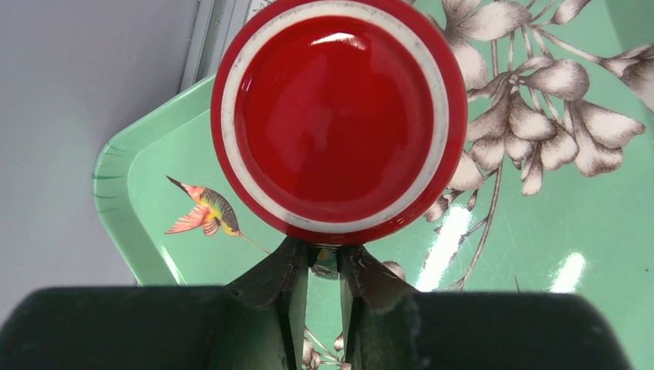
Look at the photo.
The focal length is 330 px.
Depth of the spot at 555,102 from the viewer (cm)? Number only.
16.4

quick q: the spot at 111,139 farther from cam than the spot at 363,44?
yes

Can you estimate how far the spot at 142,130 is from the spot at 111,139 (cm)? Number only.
2.4

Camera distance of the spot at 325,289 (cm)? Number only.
20.8

